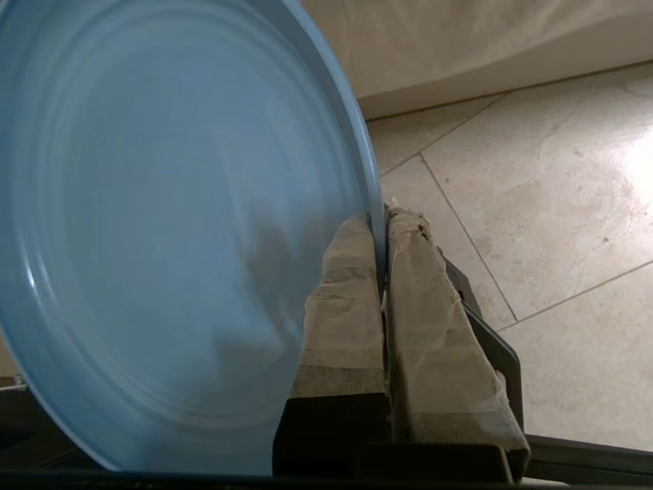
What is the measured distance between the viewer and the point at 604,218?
64.0 cm

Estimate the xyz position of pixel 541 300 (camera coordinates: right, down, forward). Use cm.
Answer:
(34.5, 8.9, 68.3)

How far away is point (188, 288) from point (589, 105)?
0.677 m

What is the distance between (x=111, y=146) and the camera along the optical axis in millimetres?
190

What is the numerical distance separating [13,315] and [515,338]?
0.684 m

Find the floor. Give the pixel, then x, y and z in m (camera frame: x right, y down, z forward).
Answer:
(587, 224), at (0.400, -0.031, 0.650)

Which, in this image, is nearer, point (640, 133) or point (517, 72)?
point (517, 72)

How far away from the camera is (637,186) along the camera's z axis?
2.030 ft

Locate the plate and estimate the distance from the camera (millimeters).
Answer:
[158,224], 193 millimeters

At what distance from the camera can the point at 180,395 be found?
0.196 meters

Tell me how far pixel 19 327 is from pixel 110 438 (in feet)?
0.213

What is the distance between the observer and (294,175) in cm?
16.2

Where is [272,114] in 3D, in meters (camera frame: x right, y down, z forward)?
(-0.019, -0.047, 0.159)

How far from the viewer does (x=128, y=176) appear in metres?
0.192

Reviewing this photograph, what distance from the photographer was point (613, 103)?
2.047 feet

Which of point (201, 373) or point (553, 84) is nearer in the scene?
point (201, 373)

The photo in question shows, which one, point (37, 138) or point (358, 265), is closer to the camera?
point (358, 265)

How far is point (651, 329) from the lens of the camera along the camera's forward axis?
0.620 meters

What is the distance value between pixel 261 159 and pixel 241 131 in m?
0.013
